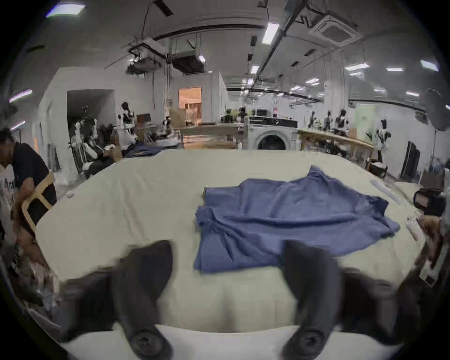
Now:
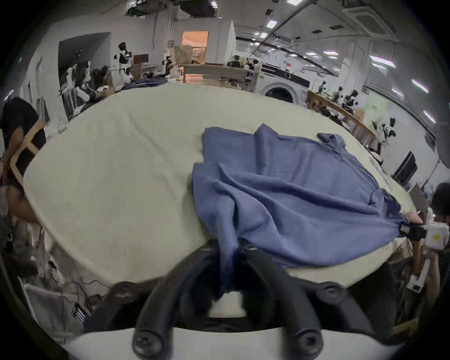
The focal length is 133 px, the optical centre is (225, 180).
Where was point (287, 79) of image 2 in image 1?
[275, 125]
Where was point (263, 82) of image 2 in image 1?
[253, 134]
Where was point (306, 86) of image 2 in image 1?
[295, 126]
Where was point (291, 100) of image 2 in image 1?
[283, 145]
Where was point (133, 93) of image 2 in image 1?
[133, 163]
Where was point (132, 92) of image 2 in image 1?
[132, 162]
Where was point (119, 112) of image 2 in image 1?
[118, 189]
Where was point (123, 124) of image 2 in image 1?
[121, 205]
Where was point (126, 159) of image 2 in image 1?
[122, 245]
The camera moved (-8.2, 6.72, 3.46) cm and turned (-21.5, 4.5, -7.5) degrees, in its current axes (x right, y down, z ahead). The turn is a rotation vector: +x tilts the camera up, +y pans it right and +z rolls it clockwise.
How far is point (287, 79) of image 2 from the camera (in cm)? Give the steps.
Match in image 1: (275, 125)
Lens distortion: too large to triangulate
Depth by eye ≈ 103.3 cm
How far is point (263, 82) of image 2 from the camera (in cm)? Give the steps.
Match in image 1: (253, 134)
Lens distortion: too large to triangulate
Depth by eye ≈ 110.4 cm
